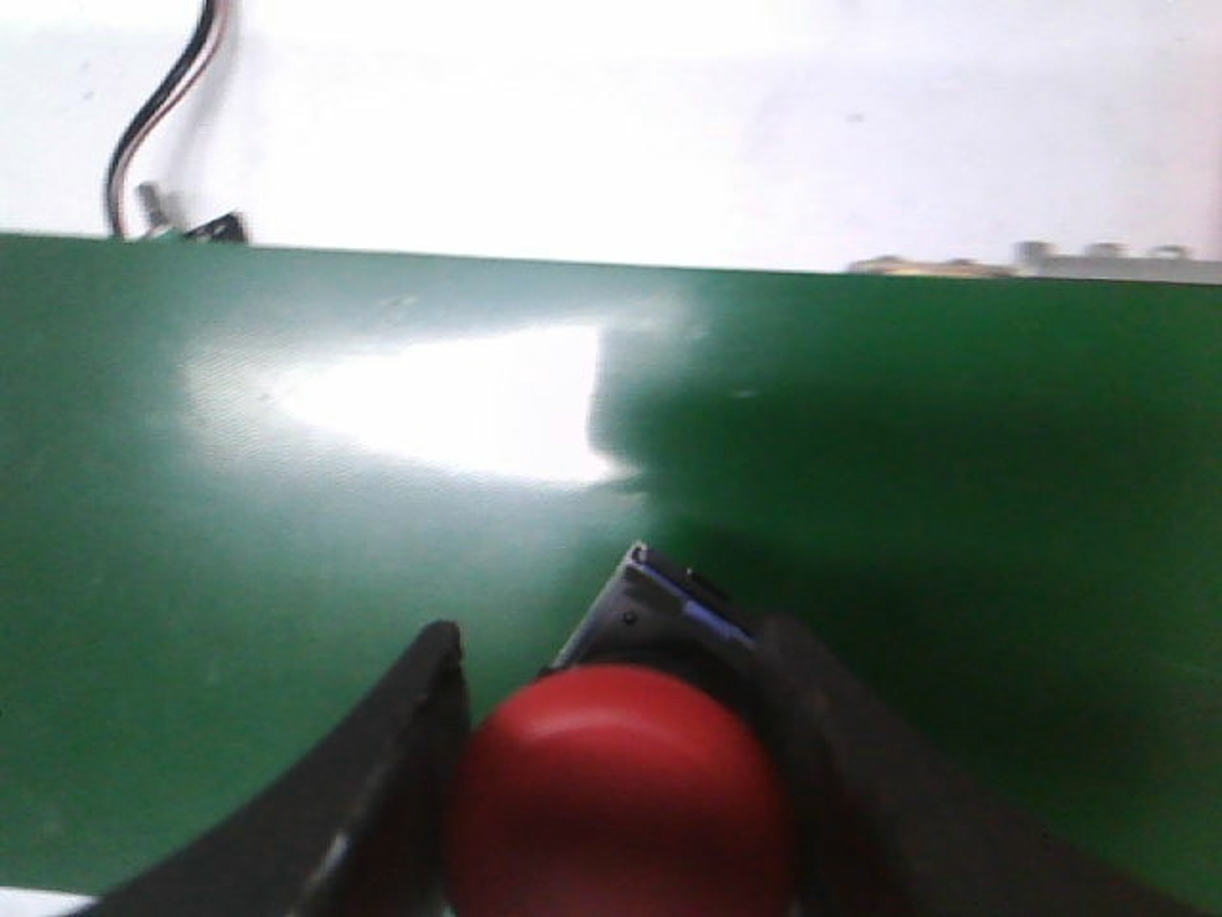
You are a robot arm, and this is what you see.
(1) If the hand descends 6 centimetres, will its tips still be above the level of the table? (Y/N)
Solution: Y.
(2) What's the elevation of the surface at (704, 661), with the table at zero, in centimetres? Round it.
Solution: 9
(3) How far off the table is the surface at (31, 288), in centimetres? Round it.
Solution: 0
